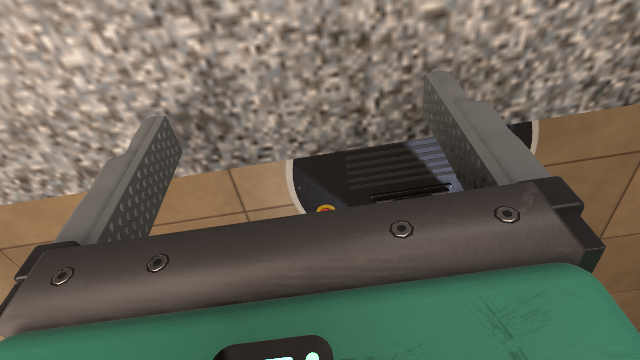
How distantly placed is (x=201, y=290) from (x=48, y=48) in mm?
140

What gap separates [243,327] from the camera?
0.061 m

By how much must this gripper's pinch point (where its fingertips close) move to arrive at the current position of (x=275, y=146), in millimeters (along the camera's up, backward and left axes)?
(-12, -25, 12)

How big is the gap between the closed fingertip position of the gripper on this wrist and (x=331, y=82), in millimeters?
22

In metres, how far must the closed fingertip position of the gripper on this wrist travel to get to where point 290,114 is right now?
0.014

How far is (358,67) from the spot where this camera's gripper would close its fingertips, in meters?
0.034

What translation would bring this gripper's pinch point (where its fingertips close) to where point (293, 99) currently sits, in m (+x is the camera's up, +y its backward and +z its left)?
(0.008, -0.009, 0.002)

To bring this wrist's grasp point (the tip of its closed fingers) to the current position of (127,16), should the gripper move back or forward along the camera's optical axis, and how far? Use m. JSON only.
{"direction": "back", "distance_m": 0.019}

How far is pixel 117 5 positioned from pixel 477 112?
139 mm

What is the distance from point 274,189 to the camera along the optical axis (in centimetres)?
121.0

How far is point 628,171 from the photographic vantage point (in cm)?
126.0

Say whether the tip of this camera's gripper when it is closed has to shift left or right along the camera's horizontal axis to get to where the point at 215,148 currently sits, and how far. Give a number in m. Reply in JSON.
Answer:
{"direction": "left", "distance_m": 0.043}

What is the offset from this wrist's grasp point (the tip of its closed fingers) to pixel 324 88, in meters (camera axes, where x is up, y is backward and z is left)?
(0.013, -0.006, -0.012)

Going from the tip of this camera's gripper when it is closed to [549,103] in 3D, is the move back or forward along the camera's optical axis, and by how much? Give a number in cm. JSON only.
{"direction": "forward", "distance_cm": 1.9}

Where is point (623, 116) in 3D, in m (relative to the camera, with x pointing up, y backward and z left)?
(0.193, -1.111, -0.921)

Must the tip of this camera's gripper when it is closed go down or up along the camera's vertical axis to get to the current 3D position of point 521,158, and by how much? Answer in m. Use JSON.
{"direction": "down", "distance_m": 0.023}

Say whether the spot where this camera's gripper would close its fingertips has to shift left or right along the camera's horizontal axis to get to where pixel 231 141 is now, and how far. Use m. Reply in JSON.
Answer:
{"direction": "left", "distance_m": 0.034}

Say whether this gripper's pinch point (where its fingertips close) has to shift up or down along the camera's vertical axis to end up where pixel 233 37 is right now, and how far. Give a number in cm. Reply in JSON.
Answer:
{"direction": "up", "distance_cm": 3.0}

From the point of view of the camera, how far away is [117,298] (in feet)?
0.231
